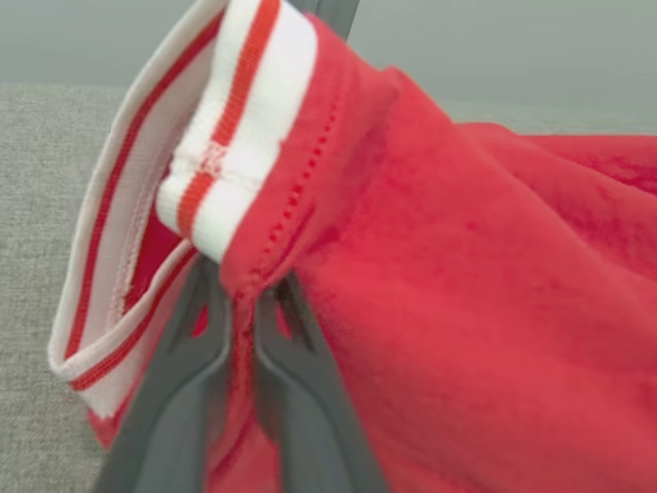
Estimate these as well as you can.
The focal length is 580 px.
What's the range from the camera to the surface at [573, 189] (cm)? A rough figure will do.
23 centimeters
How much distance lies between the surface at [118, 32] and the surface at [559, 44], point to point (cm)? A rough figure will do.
46 centimeters
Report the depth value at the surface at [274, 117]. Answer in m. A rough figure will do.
0.09 meters
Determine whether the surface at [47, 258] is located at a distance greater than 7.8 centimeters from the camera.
yes
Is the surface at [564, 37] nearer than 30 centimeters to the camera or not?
no
